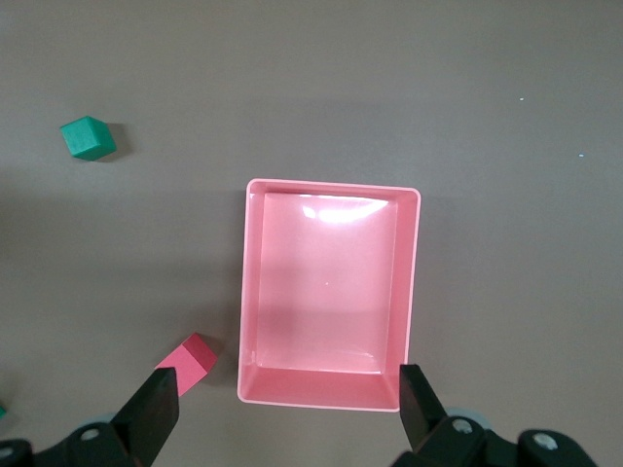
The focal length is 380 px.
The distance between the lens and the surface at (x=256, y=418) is 641mm.
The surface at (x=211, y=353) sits 628mm from the camera.
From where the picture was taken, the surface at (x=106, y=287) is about 631mm away.
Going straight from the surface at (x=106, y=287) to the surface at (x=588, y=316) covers 805mm.
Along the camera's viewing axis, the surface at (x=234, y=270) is 625mm out.
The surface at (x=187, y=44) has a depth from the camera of 600mm.
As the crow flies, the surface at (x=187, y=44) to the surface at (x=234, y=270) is 374mm.
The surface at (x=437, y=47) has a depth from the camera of 592mm.
